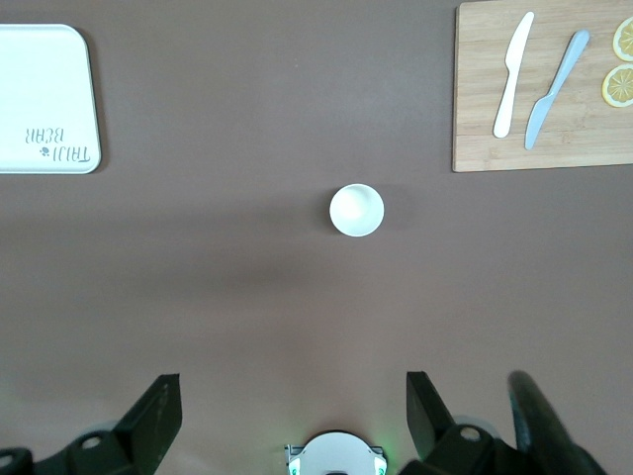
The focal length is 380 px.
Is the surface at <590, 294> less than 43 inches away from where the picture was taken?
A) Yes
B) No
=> A
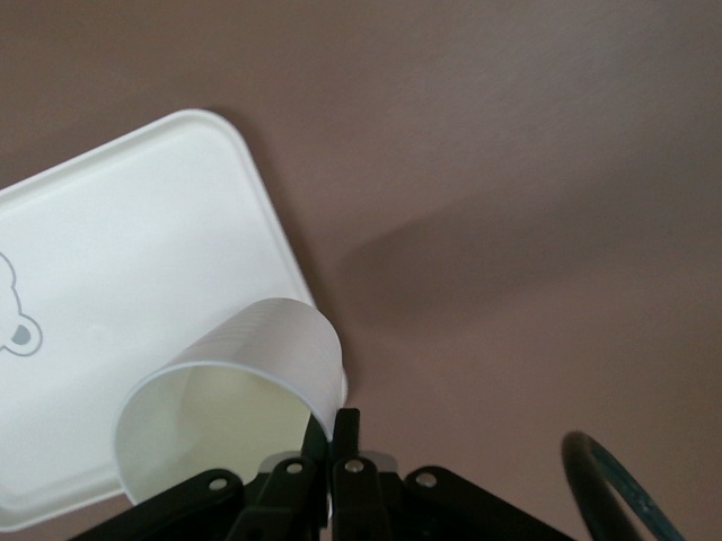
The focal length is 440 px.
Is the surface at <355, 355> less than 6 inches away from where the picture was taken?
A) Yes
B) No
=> B
